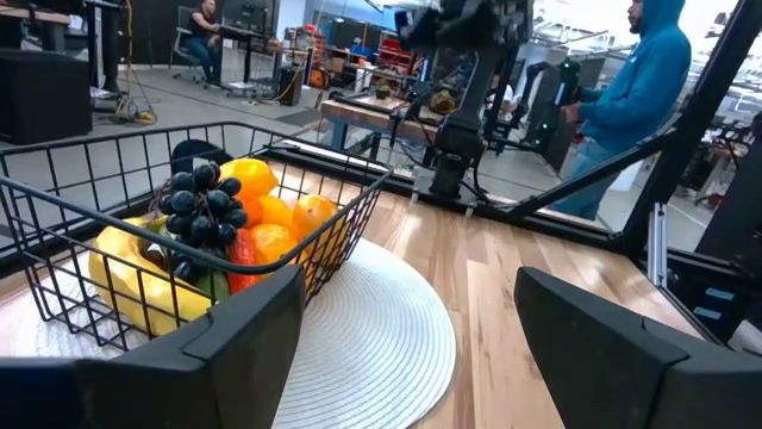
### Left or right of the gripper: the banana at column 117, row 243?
left

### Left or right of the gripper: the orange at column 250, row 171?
left

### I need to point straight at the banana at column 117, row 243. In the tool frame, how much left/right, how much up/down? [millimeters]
222 left / 67 down

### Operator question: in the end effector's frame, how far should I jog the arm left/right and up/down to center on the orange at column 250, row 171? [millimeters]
142 left / 30 down

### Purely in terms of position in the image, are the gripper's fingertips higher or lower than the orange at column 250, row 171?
lower

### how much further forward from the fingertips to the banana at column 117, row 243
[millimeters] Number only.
180

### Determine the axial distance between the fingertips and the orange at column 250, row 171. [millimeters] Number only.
274

